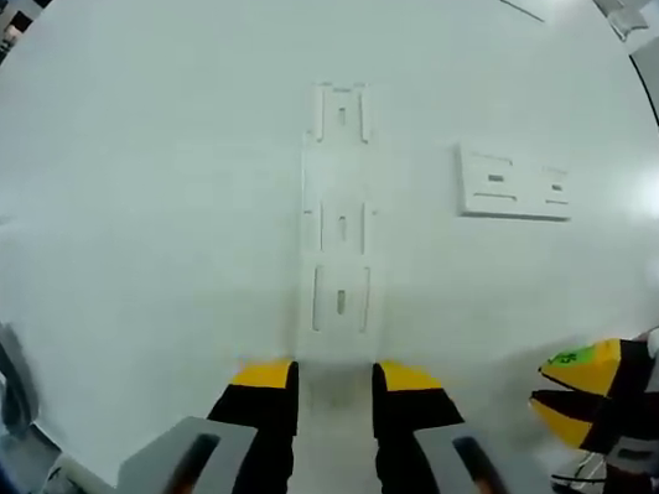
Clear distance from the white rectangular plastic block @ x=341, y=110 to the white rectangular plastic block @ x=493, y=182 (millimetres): 50
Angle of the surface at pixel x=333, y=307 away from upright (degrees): 90
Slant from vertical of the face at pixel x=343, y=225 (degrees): 90
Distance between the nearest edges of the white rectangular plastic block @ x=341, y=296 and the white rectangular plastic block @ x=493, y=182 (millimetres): 57
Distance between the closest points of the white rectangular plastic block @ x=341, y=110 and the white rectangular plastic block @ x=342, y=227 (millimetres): 28
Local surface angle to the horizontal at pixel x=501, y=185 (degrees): 0
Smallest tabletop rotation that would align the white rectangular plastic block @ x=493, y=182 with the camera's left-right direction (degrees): 2
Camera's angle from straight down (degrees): 2
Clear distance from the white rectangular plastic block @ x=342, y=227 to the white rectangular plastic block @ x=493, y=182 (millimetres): 52
